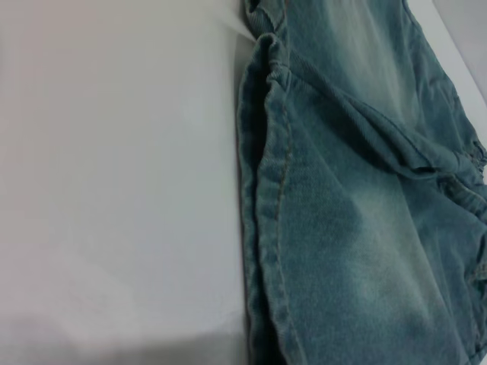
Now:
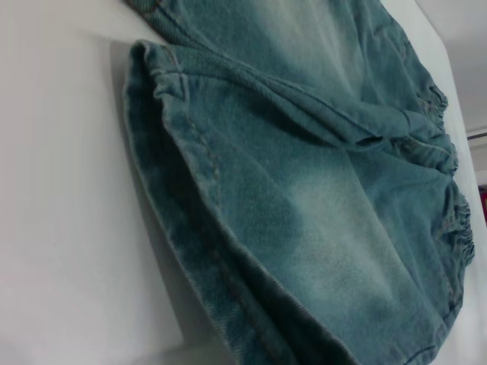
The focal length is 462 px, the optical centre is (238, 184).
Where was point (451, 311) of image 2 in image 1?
[477, 353]
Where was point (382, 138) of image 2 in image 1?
[435, 170]
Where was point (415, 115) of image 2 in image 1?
[464, 158]
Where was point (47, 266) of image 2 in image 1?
[185, 199]
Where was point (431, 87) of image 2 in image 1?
[474, 142]
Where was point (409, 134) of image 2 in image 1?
[456, 175]
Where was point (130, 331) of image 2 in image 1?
[230, 268]
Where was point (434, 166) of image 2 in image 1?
[474, 212]
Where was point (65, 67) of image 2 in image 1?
[209, 58]
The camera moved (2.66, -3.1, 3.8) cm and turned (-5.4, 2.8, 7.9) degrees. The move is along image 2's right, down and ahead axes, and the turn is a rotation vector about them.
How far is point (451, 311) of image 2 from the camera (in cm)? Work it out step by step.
Match in image 1: (477, 353)
Lens distortion: small
Without the rotation = (477, 353) rotated by (5.4, -2.8, -7.9) degrees = (460, 271)
Shift in y = 271 − 311 = -40 px
Pixels from centre = 271 − 184 = 87 px
Depth = (focal length × move down − pixels from centre × move ahead) ÷ shift = (462 × (-3.1) − 87 × 3.8) ÷ (-40) = (-1432.2 − 330.6) ÷ (-40) = -1762.8 ÷ (-40) = 44.1 cm
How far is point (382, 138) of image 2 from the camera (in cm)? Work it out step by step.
Match in image 1: (435, 170)
Lens distortion: small
Without the rotation = (435, 170) rotated by (5.4, -2.8, -7.9) degrees = (404, 102)
Shift in y = 102 − 138 = -36 px
Pixels from centre = 102 − 184 = -82 px
Depth = (focal length × move down − pixels from centre × move ahead) ÷ shift = (462 × (-3.1) − (-82) × 3.8) ÷ (-36) = (-1432.2 − (-311.6)) ÷ (-36) = -1120.6 ÷ (-36) = 31.1 cm
